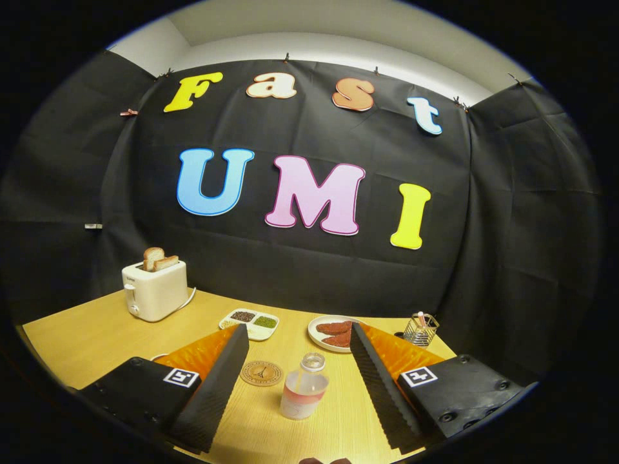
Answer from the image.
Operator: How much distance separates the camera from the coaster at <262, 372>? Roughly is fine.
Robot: 33 cm
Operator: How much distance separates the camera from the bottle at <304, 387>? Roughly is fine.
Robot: 21 cm
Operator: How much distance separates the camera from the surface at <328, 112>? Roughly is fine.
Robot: 75 cm
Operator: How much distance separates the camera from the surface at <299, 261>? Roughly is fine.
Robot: 76 cm
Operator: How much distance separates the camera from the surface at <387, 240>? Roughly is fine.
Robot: 78 cm
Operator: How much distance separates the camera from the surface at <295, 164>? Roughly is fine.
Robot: 74 cm
